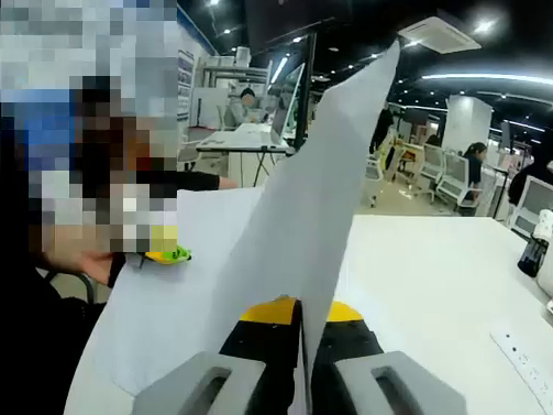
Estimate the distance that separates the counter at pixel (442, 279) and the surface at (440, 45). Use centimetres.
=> ~354.2 cm
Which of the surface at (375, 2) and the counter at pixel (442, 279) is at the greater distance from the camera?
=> the surface at (375, 2)
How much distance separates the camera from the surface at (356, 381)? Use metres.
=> ~0.048 m
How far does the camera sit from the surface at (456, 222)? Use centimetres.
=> ~59.7 cm
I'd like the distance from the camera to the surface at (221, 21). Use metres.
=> ~3.059 m
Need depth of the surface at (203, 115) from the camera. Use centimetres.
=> ~393.8 cm
